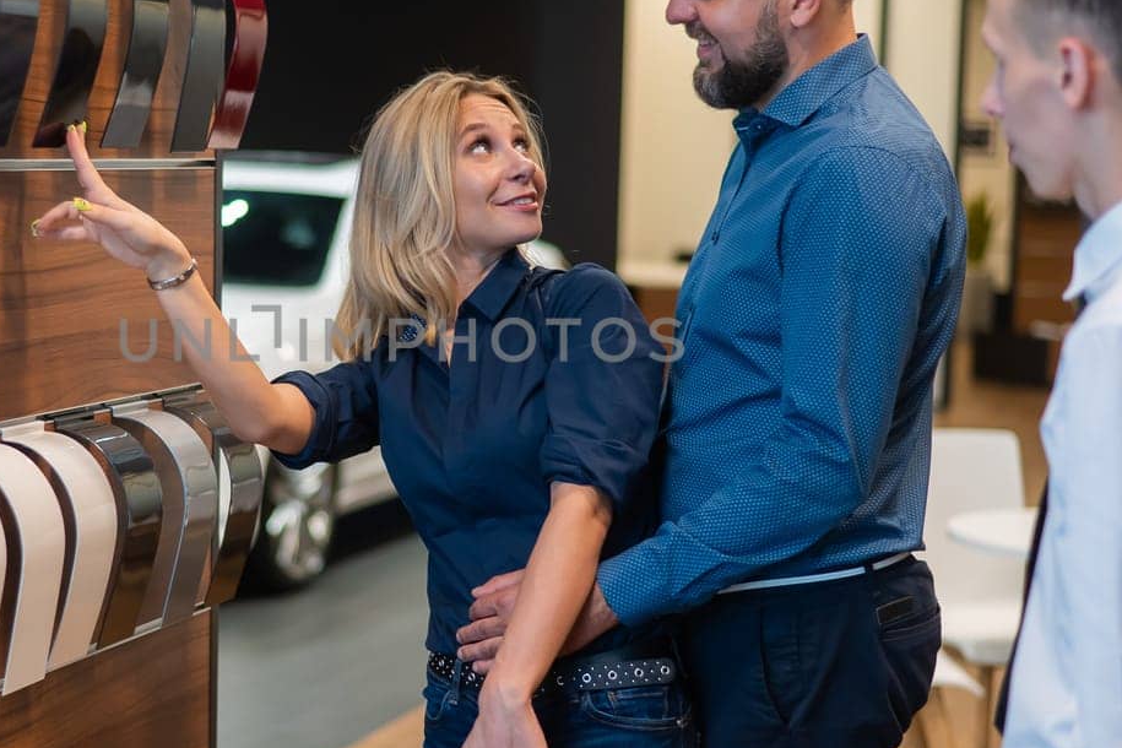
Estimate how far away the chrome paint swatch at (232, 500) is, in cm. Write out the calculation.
Opposite edges: (189, 395), (232, 599)
True span ≈ 27.7 cm
Apparent span = √((232 - 189)² + (599 - 395)²) = 208 px
Focal length ≈ 1810 px
Depth = focal length × true span / apparent span = 1810 × 27.7 / 208 = 241.0 cm
